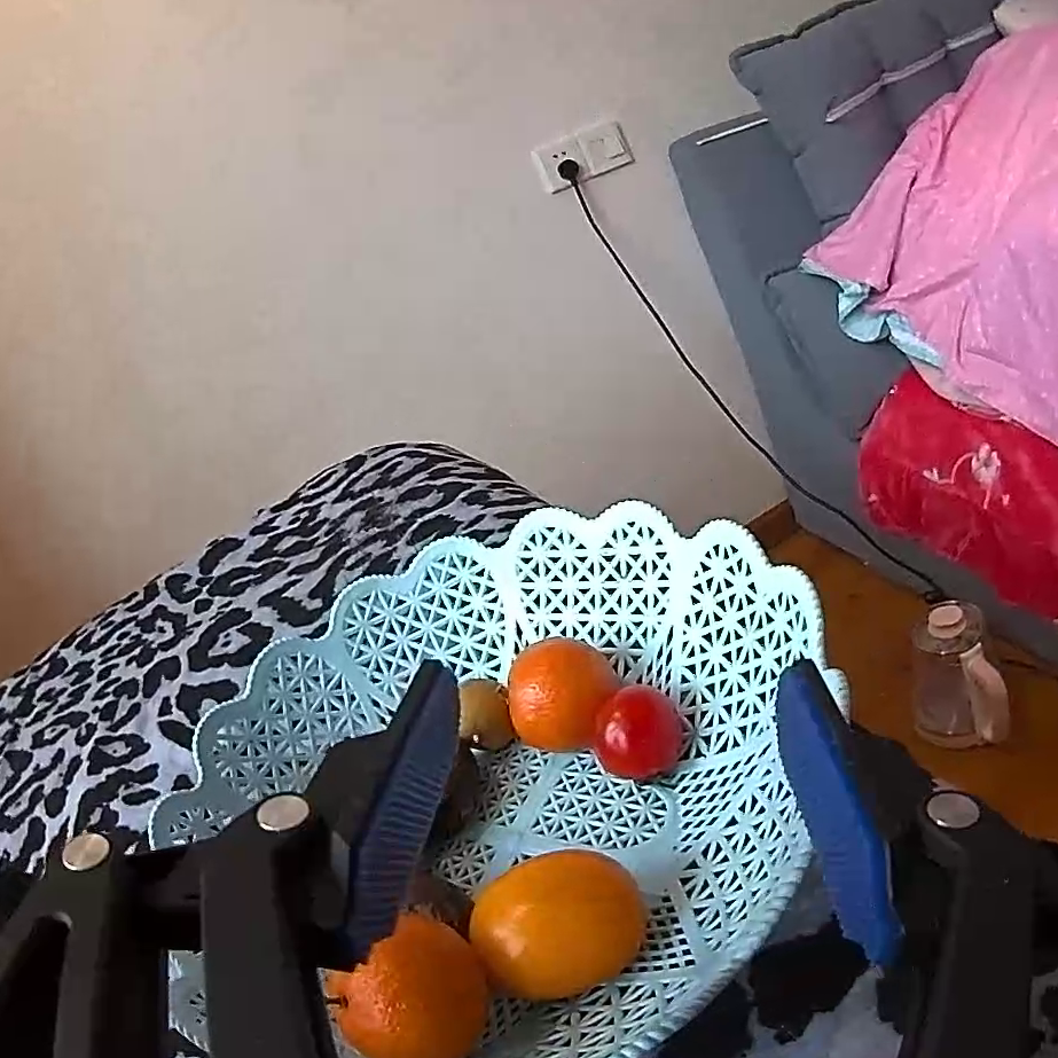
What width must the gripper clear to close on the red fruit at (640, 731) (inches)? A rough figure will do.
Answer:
1in
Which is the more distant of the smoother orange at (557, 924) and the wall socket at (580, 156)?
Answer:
the wall socket
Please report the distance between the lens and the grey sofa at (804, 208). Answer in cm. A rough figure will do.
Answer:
120cm
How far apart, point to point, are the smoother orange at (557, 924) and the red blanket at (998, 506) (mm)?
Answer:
946mm
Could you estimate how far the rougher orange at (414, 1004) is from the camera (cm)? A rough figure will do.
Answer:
12cm
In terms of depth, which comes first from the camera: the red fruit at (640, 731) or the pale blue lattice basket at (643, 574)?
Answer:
the red fruit
